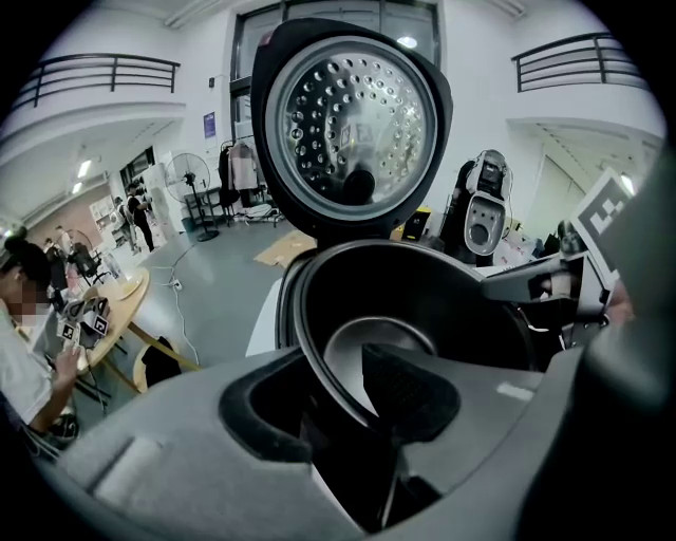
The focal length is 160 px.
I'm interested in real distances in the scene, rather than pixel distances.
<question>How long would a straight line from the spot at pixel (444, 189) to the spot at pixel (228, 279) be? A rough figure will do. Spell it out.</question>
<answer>three hundred twenty-seven centimetres</answer>
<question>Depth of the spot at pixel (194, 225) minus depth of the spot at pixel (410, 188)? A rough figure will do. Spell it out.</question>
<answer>two hundred thirty-nine centimetres</answer>
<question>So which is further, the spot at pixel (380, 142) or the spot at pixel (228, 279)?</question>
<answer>the spot at pixel (228, 279)</answer>
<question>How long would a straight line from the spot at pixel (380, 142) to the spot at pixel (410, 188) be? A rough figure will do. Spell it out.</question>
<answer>seven centimetres</answer>
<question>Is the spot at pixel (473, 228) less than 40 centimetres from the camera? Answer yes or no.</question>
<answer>no</answer>
